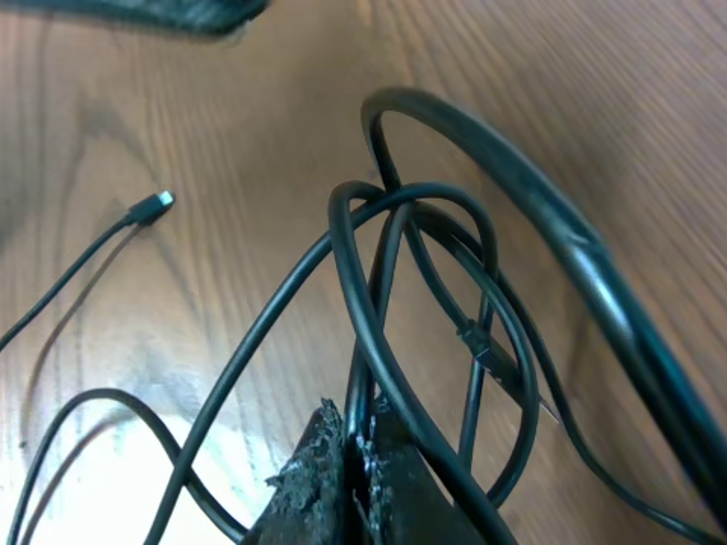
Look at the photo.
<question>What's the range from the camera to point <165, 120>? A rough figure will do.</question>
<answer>Approximately 344 mm.</answer>
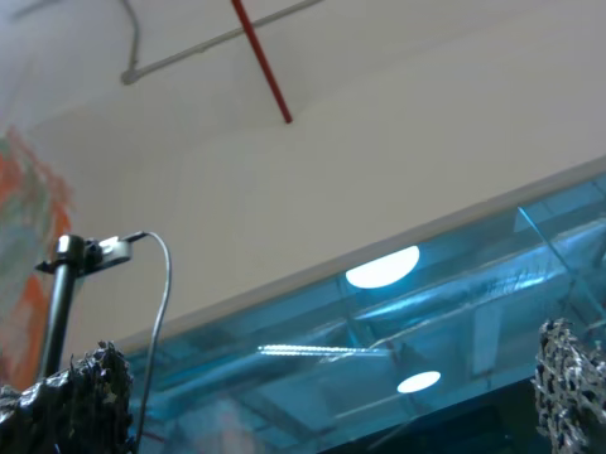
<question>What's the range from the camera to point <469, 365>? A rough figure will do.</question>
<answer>Approximately 2124 mm.</answer>
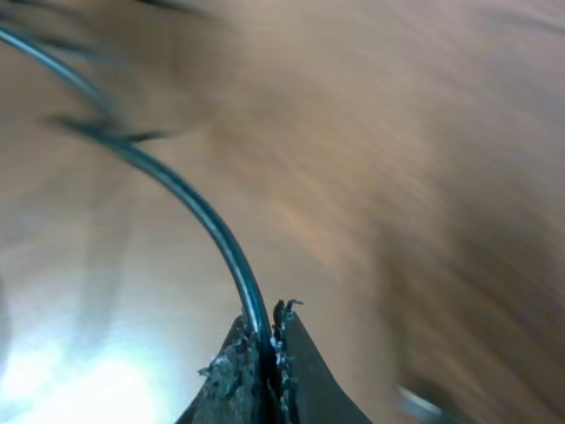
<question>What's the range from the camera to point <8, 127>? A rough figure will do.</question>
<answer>Approximately 266 mm.</answer>
